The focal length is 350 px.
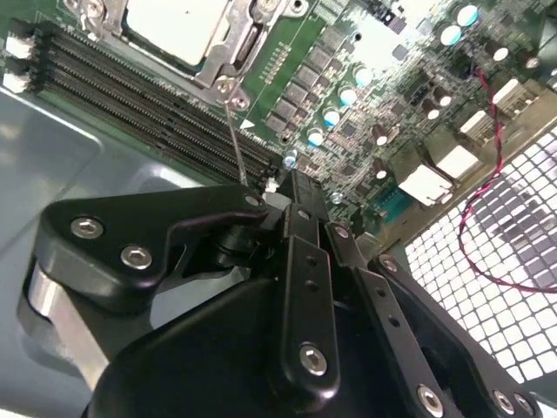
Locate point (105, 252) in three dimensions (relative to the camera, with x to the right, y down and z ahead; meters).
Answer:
(-0.034, 0.009, 0.067)

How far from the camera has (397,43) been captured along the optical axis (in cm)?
16.7

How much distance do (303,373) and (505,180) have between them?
0.475 feet

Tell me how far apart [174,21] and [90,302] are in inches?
5.67

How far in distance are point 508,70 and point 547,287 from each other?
0.104 meters

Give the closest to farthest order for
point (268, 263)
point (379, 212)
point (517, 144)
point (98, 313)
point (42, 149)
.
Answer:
point (98, 313) → point (268, 263) → point (517, 144) → point (42, 149) → point (379, 212)

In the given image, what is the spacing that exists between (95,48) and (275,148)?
0.362 ft

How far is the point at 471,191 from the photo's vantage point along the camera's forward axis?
0.171 meters

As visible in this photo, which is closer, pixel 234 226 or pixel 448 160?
pixel 234 226

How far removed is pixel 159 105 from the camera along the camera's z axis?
0.646ft

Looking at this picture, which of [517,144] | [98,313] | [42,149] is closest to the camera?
[98,313]

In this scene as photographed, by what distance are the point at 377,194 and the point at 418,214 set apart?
32mm

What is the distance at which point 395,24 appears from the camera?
0.478 feet

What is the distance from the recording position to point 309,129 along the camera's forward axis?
0.652ft

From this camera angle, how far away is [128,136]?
0.211 meters

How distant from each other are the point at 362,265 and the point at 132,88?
0.527 ft

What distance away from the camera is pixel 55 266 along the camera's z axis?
66 mm

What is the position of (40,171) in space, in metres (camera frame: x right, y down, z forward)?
(-0.119, -0.018, 0.172)

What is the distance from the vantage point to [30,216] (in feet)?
0.507

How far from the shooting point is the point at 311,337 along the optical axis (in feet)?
0.220

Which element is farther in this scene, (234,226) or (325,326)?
(234,226)

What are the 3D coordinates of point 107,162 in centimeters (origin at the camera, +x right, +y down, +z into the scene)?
(-9.9, -2.6, 20.0)

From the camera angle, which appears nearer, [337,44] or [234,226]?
[234,226]
